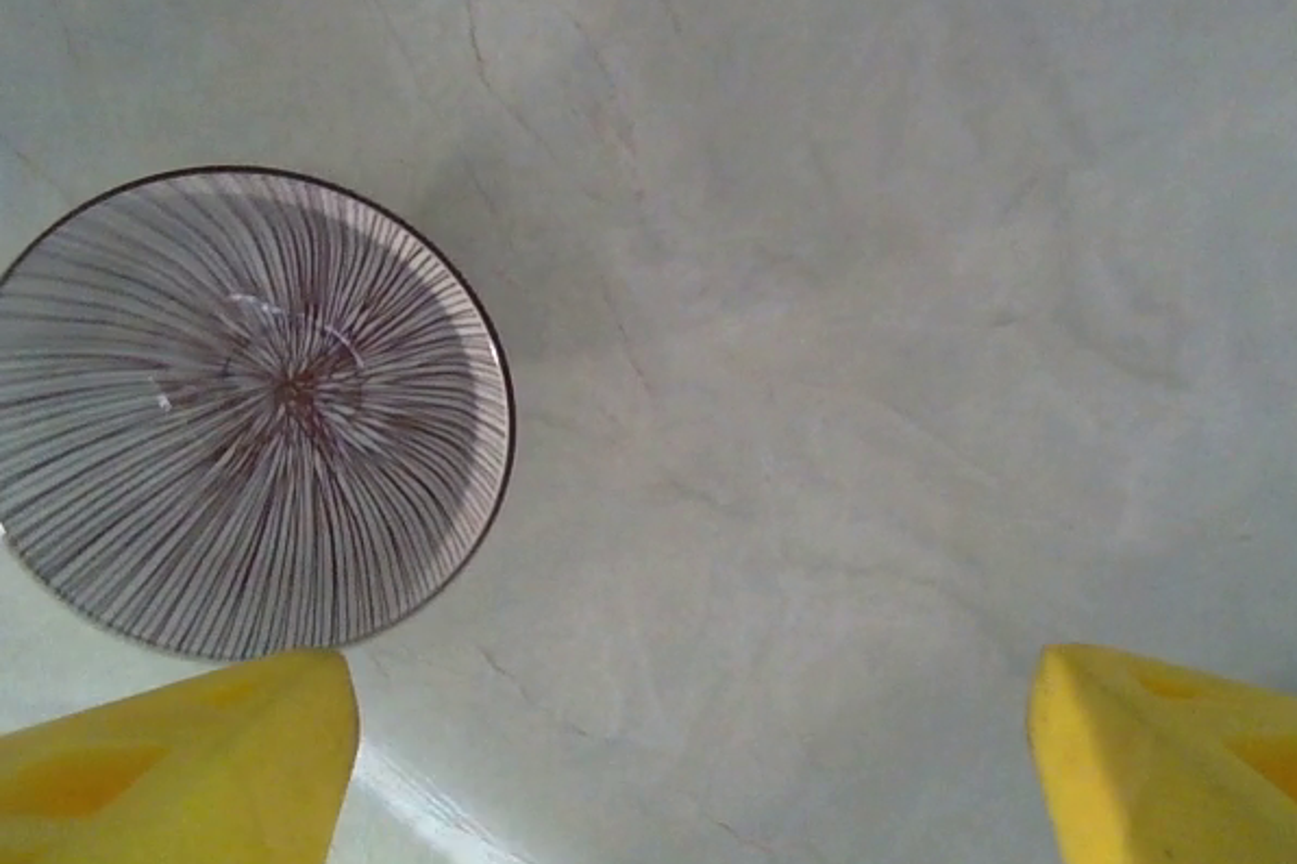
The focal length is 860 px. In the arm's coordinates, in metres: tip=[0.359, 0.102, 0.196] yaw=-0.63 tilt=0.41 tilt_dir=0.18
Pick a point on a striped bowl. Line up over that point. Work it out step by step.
Striped bowl: pixel (251, 410)
Going straight down, the gripper lands at: (521, 394)
Offset right in the image ~ -0.073 m
Offset up in the image ~ 0.002 m
Image right, in the arm's axes = (cos(yaw), sin(yaw)) = (cos(-0.63), sin(-0.63)) = (0.808, -0.589)
Image up, in the arm's axes = (-sin(yaw), cos(yaw)) = (0.589, 0.808)
Move = offset right * image right + offset up * image up = -0.073 * (0.808, -0.589) + 0.002 * (0.589, 0.808) = (-0.058, 0.045) m
Goal = tip + move = (0.359, 0.102) + (-0.058, 0.045) = (0.301, 0.147) m
Length of the move = sqrt((-0.058)**2 + 0.045**2) = 0.073 m
Lined up before moving (within 0.02 m)? 0.073 >= 0.02, so no
